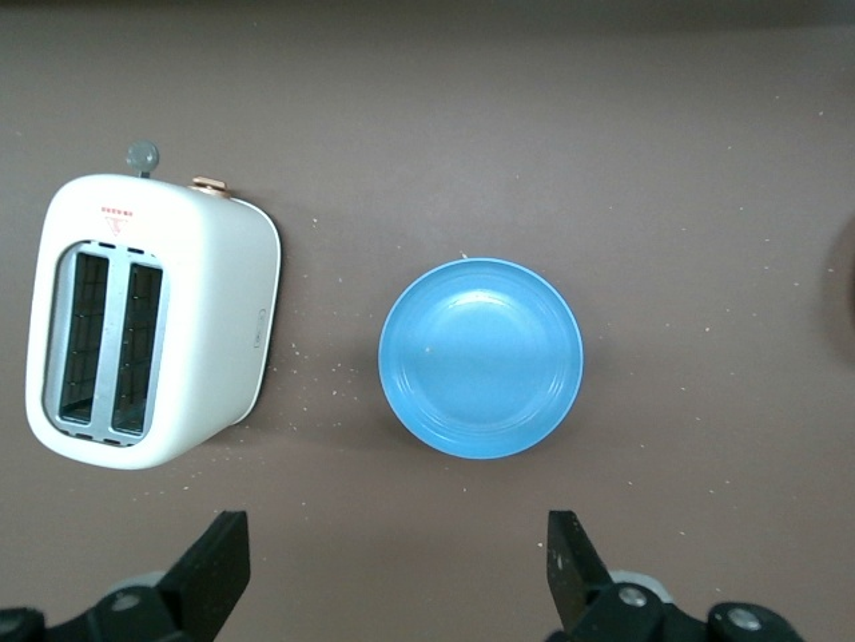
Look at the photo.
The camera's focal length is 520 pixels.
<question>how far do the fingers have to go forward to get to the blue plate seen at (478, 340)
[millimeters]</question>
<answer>Approximately 353 mm.</answer>
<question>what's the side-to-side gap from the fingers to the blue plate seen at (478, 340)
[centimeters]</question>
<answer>5.6 cm to the right.</answer>
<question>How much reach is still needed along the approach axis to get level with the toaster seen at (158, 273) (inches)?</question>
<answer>Approximately 9.3 in.</answer>
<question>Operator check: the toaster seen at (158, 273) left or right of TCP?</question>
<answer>Left.</answer>
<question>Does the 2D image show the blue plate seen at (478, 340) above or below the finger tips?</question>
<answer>Above.</answer>
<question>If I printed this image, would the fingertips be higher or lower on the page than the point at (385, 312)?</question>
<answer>Lower.</answer>
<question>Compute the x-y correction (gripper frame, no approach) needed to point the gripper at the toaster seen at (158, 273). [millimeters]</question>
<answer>199 mm to the left, 83 mm up.</answer>
